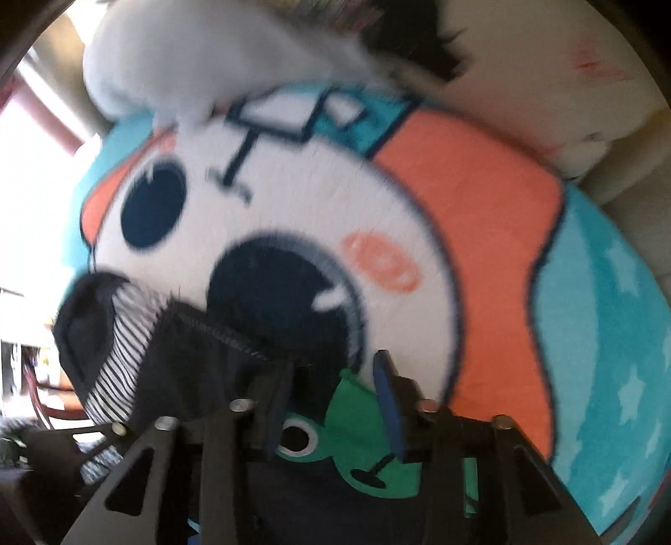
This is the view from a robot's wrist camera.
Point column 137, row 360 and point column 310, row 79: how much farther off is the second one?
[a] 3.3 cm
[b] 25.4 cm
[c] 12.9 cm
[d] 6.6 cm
[a] 3.3 cm
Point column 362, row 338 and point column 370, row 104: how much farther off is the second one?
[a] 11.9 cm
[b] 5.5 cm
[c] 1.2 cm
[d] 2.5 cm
[d] 2.5 cm
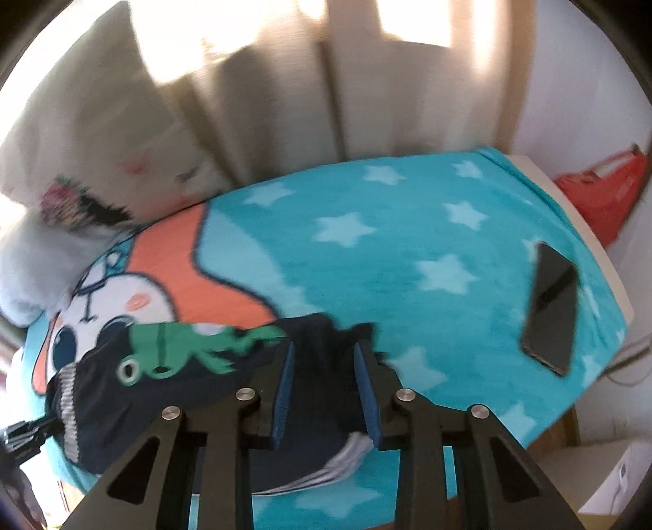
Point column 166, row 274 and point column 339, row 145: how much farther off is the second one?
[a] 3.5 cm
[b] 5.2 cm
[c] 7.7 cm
[c] 7.7 cm
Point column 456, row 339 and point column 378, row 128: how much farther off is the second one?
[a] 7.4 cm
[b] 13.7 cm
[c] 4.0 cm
[b] 13.7 cm
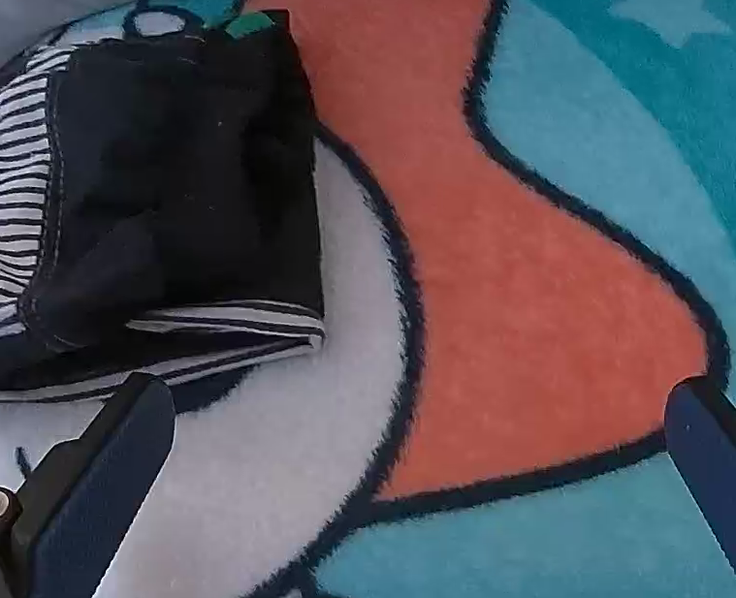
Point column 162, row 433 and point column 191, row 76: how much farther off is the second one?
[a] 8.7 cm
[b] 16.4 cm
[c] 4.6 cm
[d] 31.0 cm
[a] 8.7 cm
